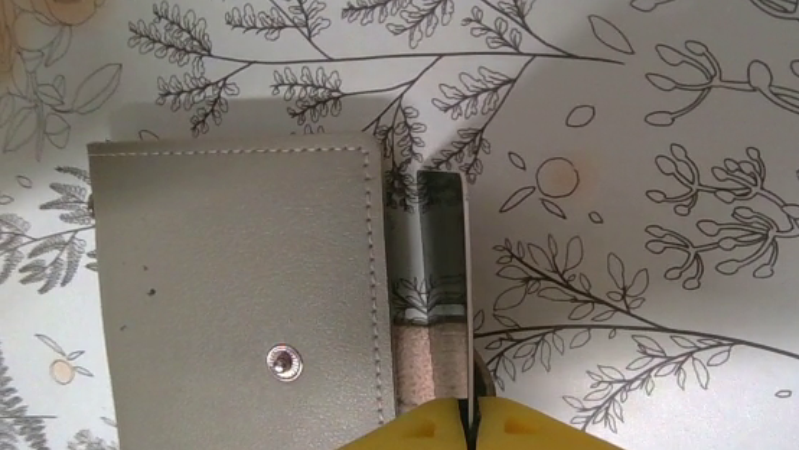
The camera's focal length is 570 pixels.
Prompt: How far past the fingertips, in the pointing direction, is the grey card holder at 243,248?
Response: 45 mm

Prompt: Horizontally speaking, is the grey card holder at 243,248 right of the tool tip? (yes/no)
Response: no

